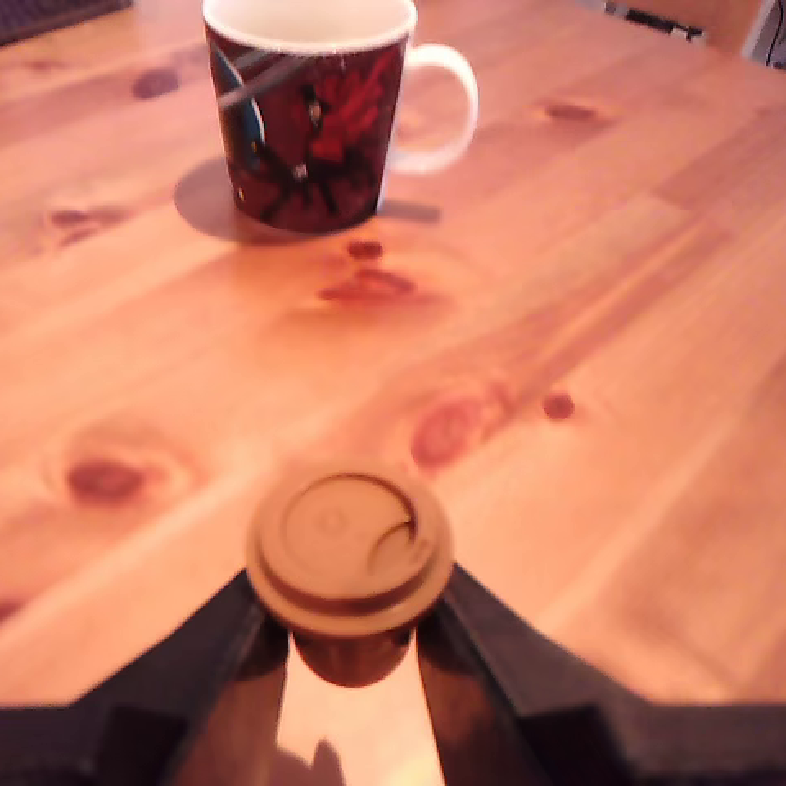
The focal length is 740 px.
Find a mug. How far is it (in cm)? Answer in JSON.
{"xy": [307, 72], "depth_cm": 26.3}
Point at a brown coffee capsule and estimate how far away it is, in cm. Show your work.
Location: (351, 557)
Opposite edges: (259, 511), (424, 611)
Apparent span = sqrt((424 - 259)^2 + (611 - 511)^2) = 193 px
Actual span ≈ 2.7 cm
Depth = focal length * actual span / apparent span = 740 * 2.7 / 193 = 10.4 cm
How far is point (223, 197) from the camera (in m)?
0.339
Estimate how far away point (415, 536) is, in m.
0.108
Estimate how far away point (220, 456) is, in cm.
23.2
